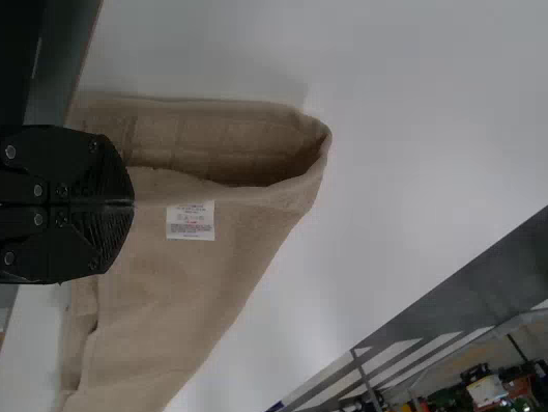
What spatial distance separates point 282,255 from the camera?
0.43 m

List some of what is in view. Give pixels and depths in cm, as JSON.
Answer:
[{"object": "white label", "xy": [191, 220], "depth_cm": 33.3}]

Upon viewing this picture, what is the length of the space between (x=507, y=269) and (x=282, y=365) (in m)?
3.82

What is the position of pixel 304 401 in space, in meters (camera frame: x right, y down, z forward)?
(0.419, 2.719, 5.668)

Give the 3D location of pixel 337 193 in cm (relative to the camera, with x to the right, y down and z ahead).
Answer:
(5.8, -1.1, 37.4)

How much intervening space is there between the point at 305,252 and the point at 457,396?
435.79 inches

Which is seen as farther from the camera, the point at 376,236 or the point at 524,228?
the point at 524,228

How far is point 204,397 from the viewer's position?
74.5cm

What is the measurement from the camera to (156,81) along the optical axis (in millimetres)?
229

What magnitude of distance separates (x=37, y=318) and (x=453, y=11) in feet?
1.35

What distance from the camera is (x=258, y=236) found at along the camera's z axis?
37.4 centimetres

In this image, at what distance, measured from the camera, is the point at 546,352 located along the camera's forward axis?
8.35 metres

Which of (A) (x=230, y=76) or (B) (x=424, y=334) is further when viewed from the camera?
(B) (x=424, y=334)

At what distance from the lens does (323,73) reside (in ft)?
0.86

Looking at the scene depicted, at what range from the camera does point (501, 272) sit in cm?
386.3

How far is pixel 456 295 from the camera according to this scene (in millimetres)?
3933

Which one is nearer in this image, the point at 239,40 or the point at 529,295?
the point at 239,40

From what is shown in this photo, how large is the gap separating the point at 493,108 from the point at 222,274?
29.0 cm
